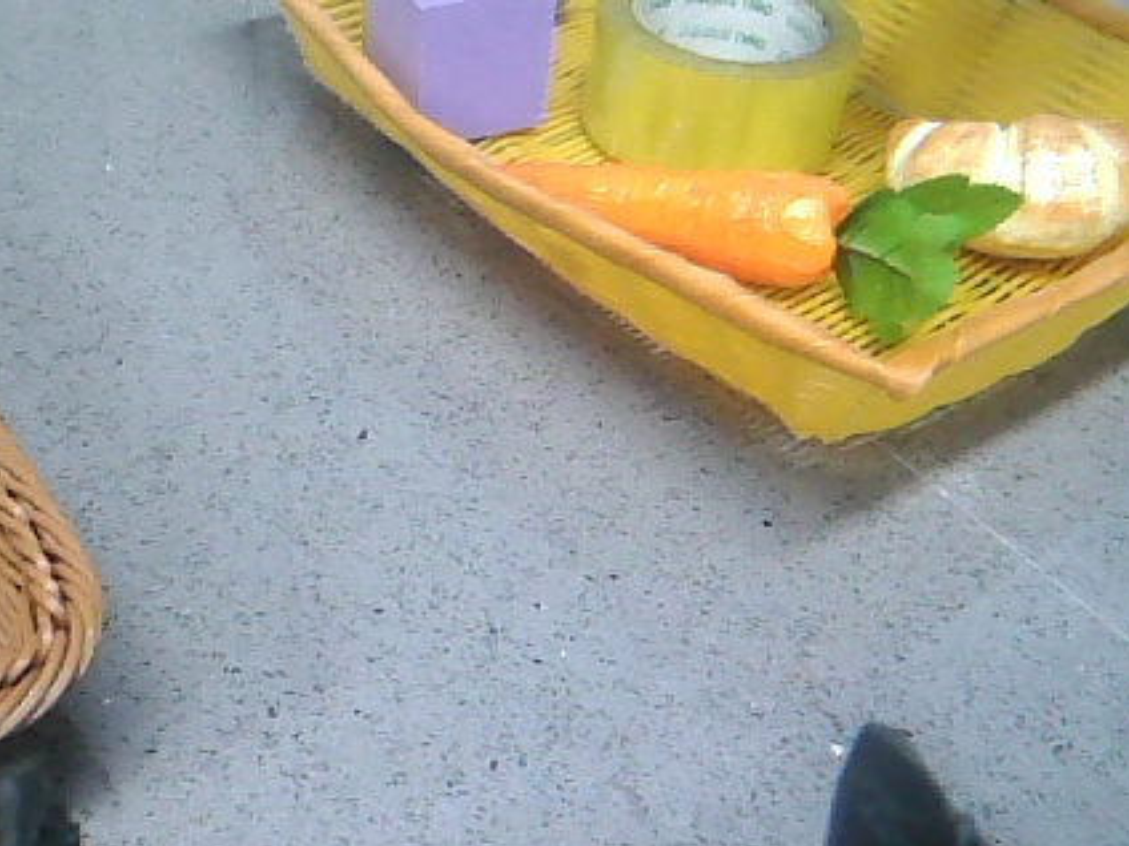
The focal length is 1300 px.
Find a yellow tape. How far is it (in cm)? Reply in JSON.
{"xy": [688, 91], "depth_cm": 51.3}
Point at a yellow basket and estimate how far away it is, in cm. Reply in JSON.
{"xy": [949, 59], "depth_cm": 58.8}
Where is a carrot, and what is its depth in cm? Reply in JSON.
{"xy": [760, 227], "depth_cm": 46.3}
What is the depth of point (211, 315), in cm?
47.2
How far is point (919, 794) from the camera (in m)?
0.103
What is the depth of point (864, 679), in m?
0.378
